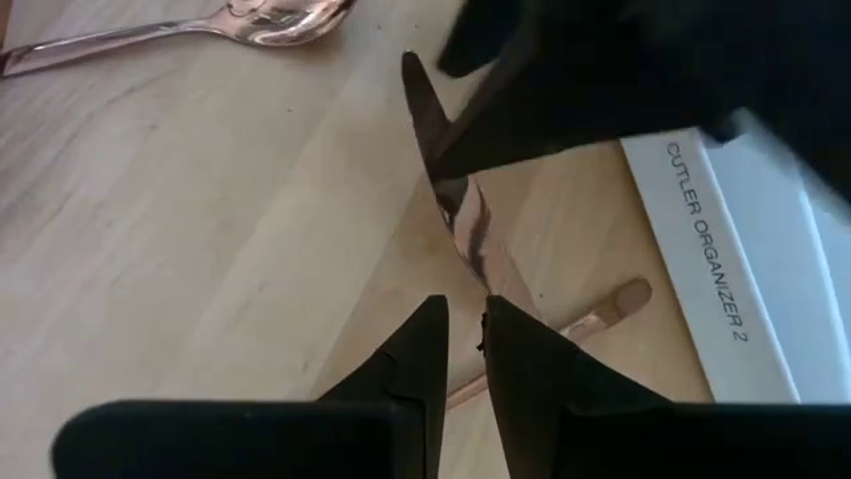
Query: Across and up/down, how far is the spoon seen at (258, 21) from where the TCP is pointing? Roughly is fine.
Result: left by 79 mm and up by 80 mm
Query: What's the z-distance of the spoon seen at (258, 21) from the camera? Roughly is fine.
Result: 171 mm
